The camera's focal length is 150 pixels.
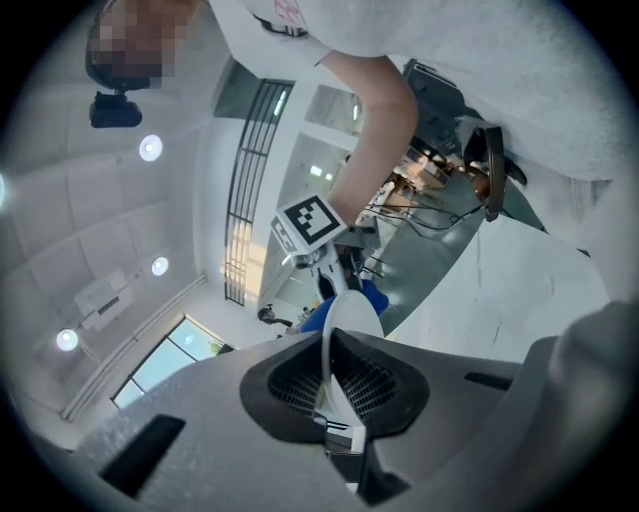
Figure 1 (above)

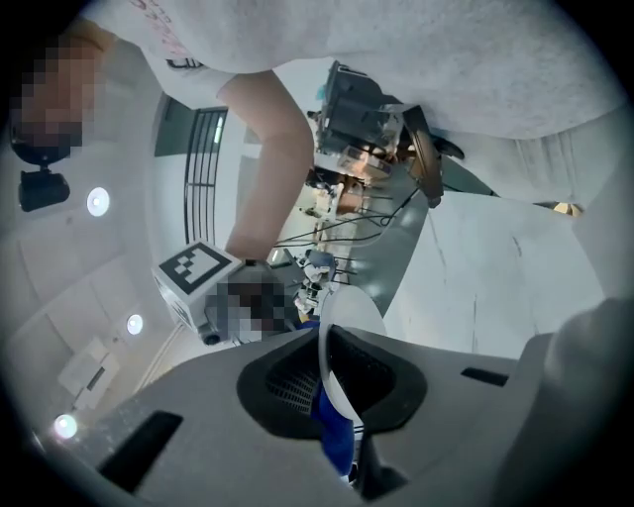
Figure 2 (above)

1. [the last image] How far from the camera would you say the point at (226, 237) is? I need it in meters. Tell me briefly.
The point at (226, 237) sits about 2.71m away.
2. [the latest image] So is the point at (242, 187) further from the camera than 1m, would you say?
yes
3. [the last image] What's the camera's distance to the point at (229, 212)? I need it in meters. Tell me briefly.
Maybe 2.55m.
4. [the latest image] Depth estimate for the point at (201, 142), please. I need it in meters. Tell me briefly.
The camera is 2.00m from the point at (201, 142).
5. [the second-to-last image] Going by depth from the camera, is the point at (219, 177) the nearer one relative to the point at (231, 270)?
yes
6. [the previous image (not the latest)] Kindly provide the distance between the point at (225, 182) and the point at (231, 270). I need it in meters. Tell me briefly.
About 2.45m.
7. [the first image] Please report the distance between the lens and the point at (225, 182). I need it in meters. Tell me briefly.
3.07m, roughly.
